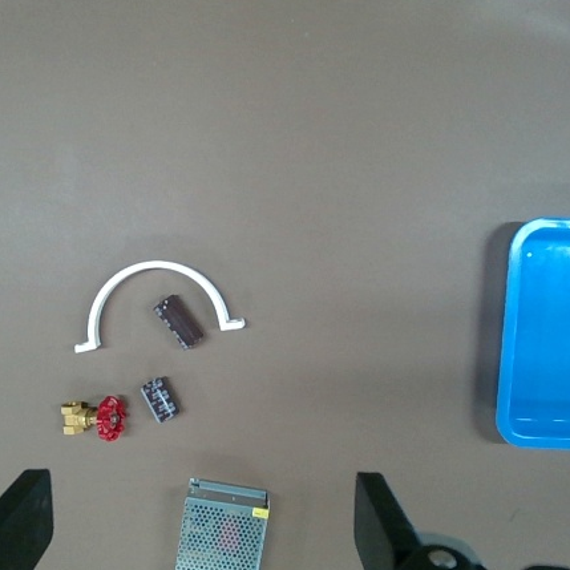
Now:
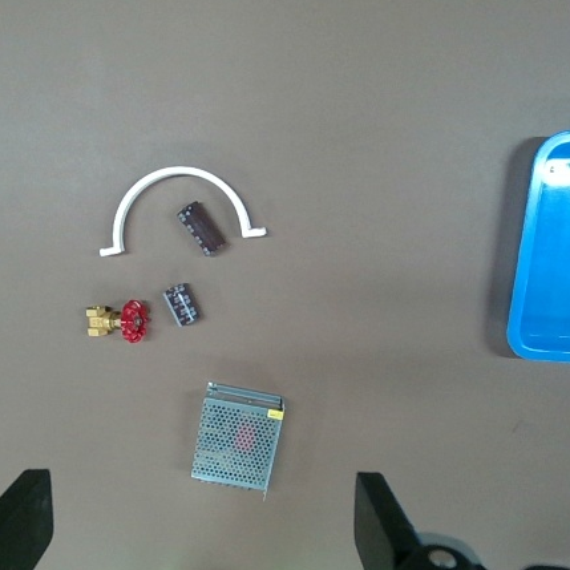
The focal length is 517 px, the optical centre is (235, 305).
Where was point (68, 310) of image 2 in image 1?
[42, 407]
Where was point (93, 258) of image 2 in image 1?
[68, 354]
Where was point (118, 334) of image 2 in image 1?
[95, 432]
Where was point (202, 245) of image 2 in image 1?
[180, 339]
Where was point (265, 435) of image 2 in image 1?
[250, 535]
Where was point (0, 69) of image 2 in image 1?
out of view
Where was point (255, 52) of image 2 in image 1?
[229, 147]
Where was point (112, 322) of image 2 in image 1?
[88, 419]
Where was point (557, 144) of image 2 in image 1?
[532, 229]
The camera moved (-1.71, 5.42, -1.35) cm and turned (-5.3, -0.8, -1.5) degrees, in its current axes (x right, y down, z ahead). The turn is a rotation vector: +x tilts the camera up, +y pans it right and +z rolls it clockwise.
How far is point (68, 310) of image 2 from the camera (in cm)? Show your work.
Match in image 1: (42, 407)
Lens distortion: small
Corrected for the turn = (42, 407) rotated by (5.3, 0.8, 1.5) degrees = (51, 353)
Disparity in y = 353 − 310 = 43 px
Pixels from centre = 353 − 305 = 48 px
Depth = (focal length × move down − pixels from centre × move ahead) / disparity = (517 × 5.42 − 48 × (-1.35)) / 43 = (2802.14 − (-64.8)) / 43 = 2866.94 / 43 = 66.7 cm
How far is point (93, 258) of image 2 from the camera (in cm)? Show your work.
Match in image 1: (68, 354)
Lens distortion: small
Corrected for the turn = (68, 354) rotated by (5.3, 0.8, 1.5) degrees = (76, 302)
Disparity in y = 302 − 258 = 44 px
Pixels from centre = 302 − 305 = -3 px
Depth = (focal length × move down − pixels from centre × move ahead) / disparity = (517 × 5.42 − (-3) × (-1.35)) / 44 = (2802.14 − 4.05) / 44 = 2798.09 / 44 = 63.6 cm
